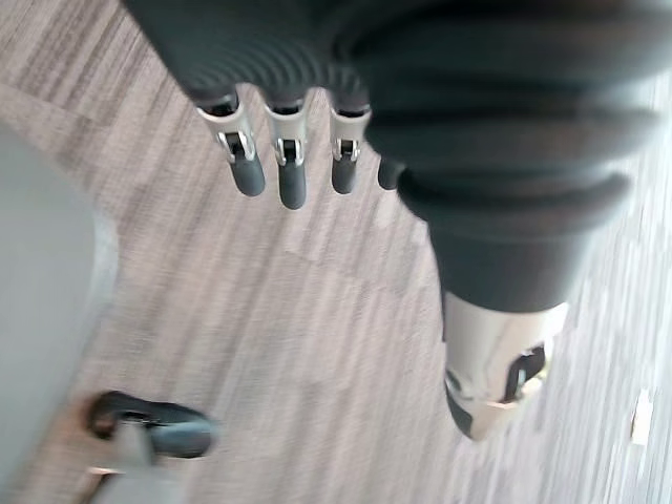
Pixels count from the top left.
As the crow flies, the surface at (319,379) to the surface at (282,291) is 21.0 centimeters.
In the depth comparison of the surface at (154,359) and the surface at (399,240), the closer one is the surface at (154,359).
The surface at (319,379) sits 67.8 centimeters from the camera.
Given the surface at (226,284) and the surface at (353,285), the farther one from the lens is the surface at (353,285).
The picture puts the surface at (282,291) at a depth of 63.2 centimeters.
